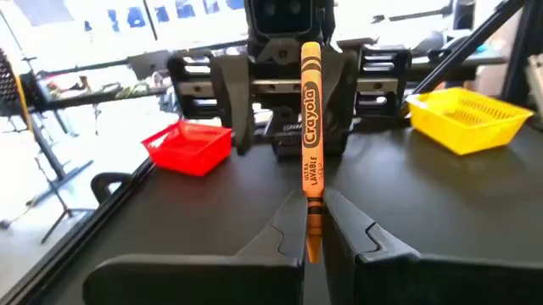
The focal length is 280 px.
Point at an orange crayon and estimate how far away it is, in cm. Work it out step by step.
Position in the image: (310, 119)
Endpoints: (311, 41), (313, 263)
Span in pixels = sqrt((313 - 311)^2 + (263 - 41)^2) = 222 px
Physical span: about 8.1 cm
Depth = focal length * physical span / span in pixels = 280 * 8.1 / 222 = 10.2 cm
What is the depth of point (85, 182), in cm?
244.1
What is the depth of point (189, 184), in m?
0.479
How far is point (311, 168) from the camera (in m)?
0.100
